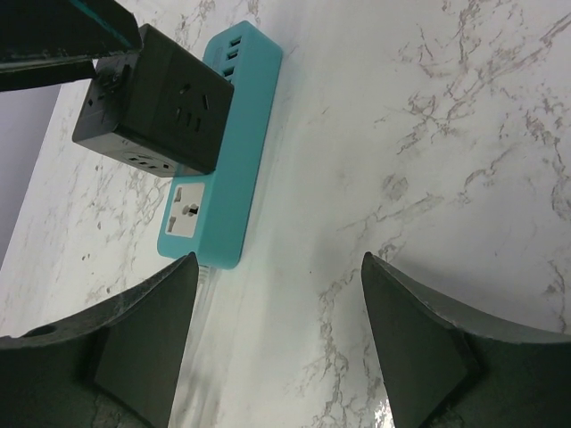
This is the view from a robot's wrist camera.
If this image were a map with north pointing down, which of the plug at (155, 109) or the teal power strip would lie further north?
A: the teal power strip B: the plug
A
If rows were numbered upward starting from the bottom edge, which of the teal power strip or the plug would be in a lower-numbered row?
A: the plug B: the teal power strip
B
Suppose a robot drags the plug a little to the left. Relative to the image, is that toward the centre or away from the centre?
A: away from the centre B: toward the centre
A
